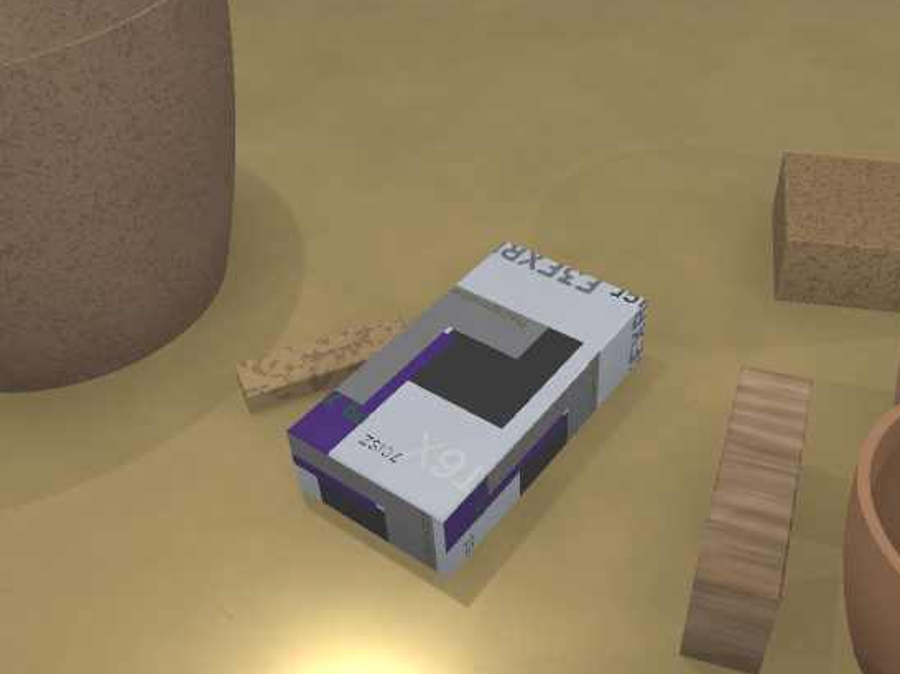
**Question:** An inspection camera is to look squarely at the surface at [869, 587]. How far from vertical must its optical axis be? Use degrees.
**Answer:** 84°.

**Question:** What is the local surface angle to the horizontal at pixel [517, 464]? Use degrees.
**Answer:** 90°.

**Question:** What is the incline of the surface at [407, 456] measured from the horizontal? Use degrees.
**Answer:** 0°.

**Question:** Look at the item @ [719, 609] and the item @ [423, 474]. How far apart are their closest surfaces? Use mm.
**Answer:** 52 mm.

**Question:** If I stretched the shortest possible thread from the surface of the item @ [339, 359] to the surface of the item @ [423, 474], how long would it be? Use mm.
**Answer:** 7 mm.

